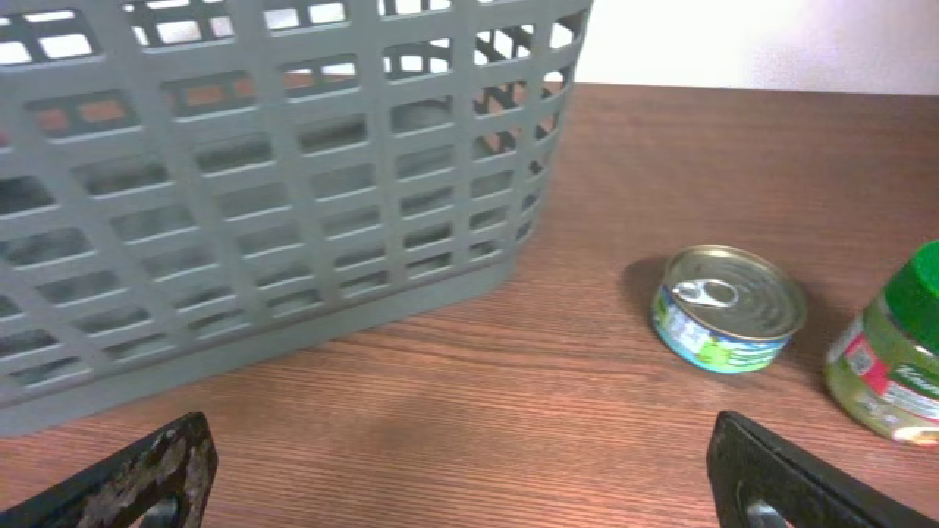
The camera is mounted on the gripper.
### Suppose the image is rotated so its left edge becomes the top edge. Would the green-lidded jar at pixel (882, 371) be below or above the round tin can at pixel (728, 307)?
below

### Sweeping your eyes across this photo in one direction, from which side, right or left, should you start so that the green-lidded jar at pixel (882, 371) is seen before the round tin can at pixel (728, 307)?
right

